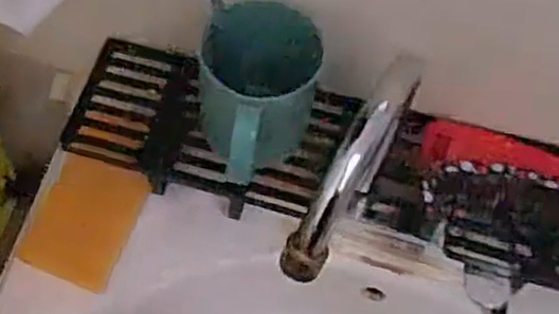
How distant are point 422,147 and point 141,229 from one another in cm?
23.7

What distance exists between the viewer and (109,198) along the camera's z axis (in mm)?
629

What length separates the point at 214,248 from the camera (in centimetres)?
67.0

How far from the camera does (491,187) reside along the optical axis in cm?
57.8

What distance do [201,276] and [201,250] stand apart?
0.077ft

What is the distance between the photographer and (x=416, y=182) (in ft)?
1.941

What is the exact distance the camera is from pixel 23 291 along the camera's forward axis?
0.601 metres

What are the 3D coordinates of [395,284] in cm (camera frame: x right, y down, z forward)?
(9.5, 10.9, 68.9)

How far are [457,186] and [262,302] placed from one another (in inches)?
8.34

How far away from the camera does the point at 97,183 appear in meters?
0.625

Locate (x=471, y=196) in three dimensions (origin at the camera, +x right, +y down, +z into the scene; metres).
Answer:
(0.134, 0.027, 0.582)

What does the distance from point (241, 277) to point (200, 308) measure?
4.6 centimetres

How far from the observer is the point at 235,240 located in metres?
0.679

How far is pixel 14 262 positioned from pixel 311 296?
0.877ft

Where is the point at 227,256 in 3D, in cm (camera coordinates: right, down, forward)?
(-4.8, 8.8, 67.6)

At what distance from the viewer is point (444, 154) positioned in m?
0.575

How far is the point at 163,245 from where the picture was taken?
0.648 metres
